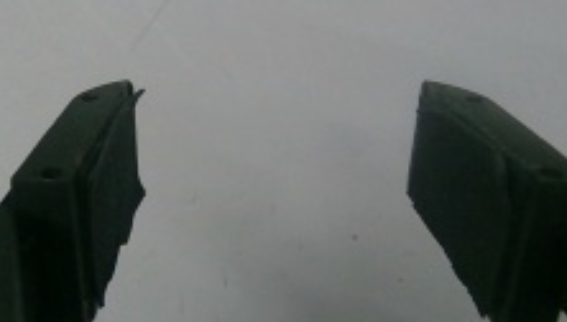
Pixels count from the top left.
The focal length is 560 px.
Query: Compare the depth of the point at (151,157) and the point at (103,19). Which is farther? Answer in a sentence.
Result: I'd go with the point at (103,19).
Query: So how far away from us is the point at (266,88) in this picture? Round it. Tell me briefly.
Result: 18 cm, roughly.
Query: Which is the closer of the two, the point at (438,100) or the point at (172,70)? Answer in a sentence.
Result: The point at (438,100) is nearer the lens.
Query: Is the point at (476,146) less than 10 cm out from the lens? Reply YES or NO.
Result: YES
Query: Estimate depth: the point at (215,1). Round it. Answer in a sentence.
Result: The point at (215,1) sits about 20 cm away.
